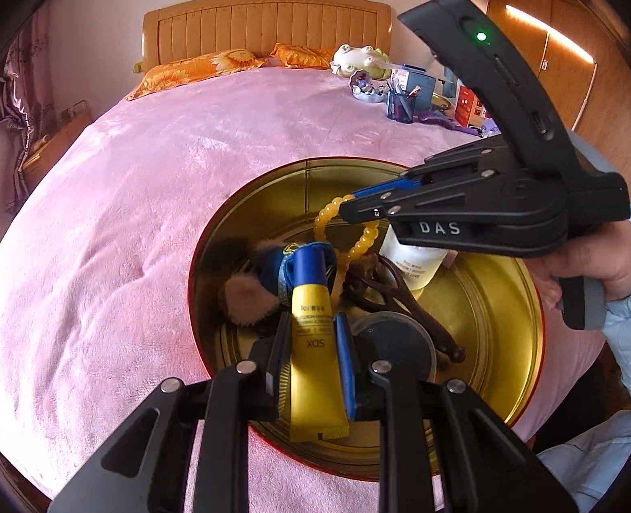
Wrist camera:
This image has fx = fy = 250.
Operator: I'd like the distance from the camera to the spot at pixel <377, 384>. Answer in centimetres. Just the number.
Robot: 7.2
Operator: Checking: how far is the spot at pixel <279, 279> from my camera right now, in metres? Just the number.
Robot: 0.168
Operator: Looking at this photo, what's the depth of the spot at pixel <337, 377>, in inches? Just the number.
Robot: 3.9
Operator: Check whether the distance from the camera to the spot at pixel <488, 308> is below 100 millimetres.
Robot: no
